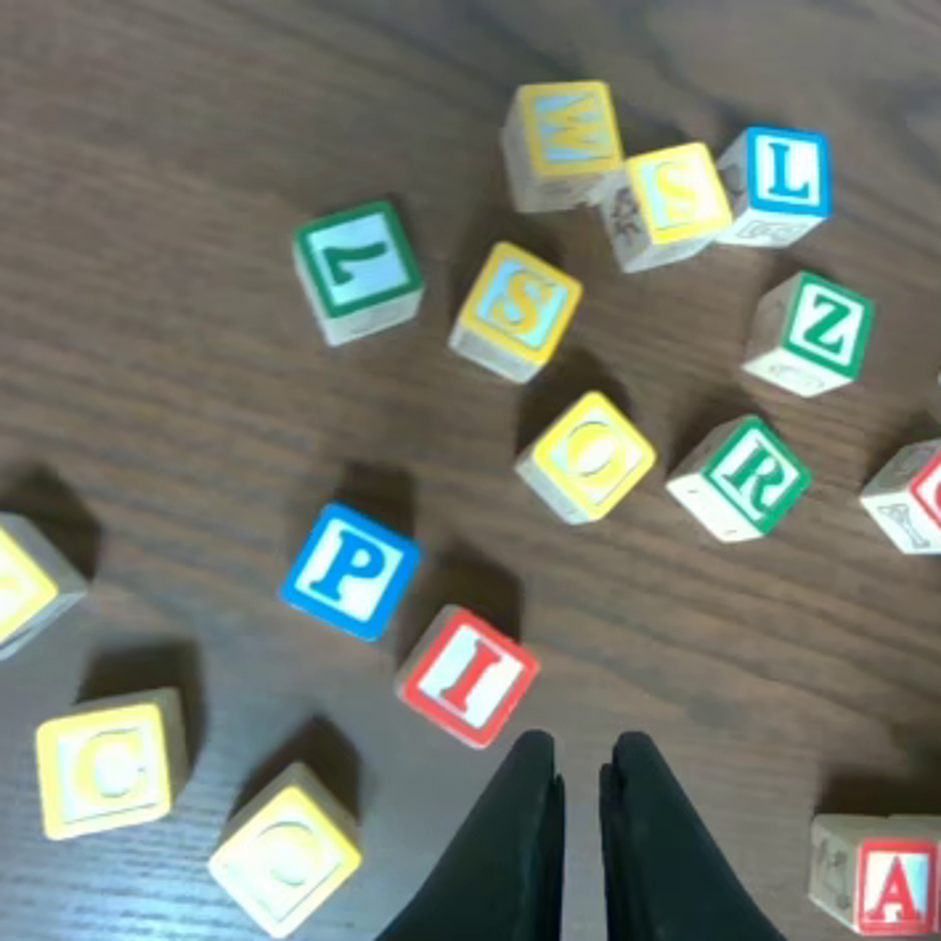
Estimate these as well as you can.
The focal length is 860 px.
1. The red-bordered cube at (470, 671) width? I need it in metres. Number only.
0.032
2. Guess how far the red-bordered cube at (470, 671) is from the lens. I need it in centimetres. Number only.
24.7
